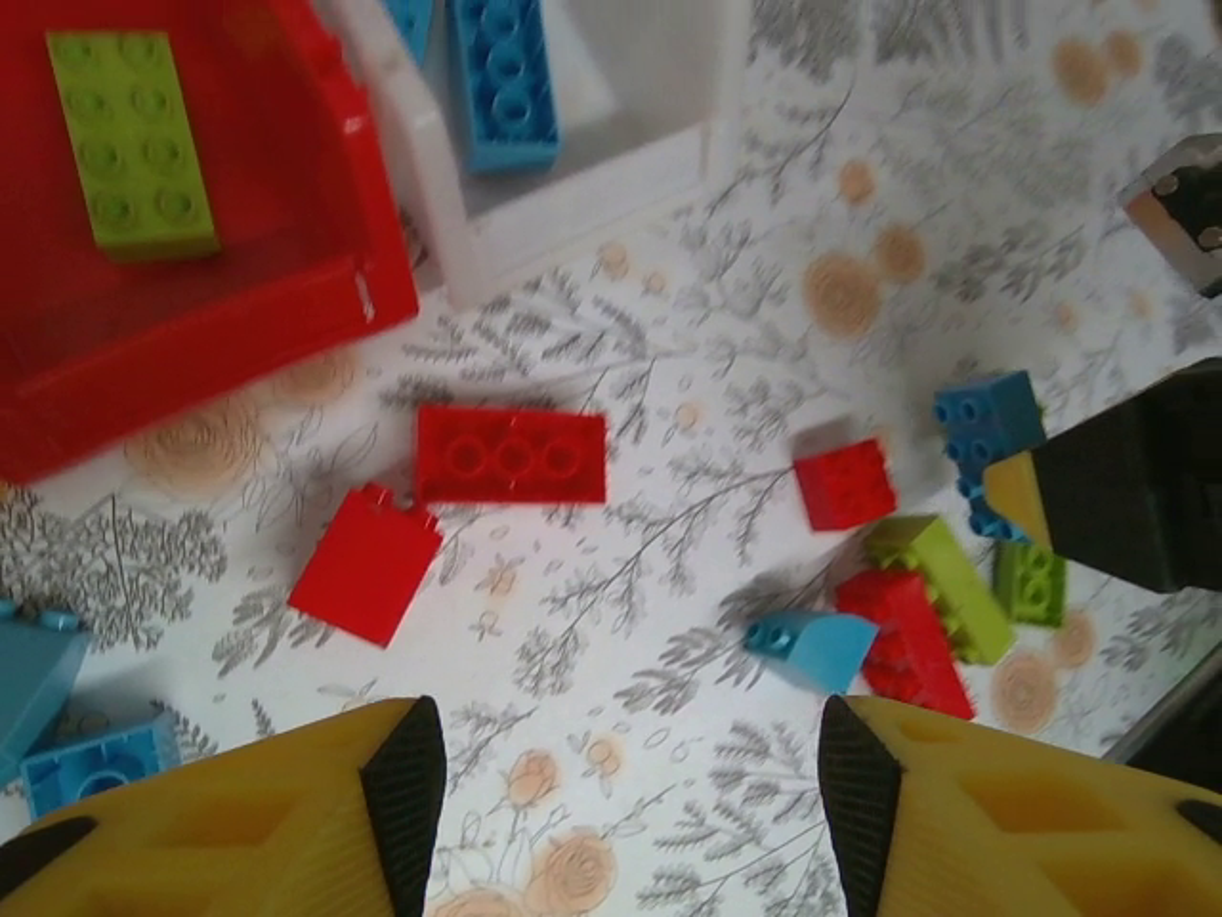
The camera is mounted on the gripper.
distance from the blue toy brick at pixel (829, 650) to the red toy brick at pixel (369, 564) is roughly 16.4 cm
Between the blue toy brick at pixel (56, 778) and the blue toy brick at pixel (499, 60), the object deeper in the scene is the blue toy brick at pixel (499, 60).
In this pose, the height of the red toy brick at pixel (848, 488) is 2.1 cm.
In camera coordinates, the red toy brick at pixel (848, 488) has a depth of 29.7 cm.
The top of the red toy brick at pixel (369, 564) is 3.2 cm above the table.
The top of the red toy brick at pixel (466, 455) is 2.2 cm above the table.
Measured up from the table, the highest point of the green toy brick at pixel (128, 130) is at 2.6 cm.
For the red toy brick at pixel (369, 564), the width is 3.0 cm.
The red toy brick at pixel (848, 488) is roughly 3.4 cm across.
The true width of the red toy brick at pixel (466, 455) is 3.1 cm.
